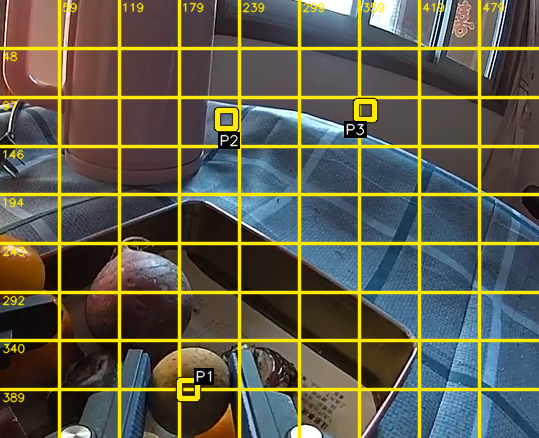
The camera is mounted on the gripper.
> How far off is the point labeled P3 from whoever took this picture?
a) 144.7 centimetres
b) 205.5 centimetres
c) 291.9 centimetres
a) 144.7 centimetres
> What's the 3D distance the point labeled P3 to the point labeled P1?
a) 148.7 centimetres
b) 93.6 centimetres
a) 148.7 centimetres
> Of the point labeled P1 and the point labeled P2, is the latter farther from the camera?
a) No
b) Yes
b) Yes
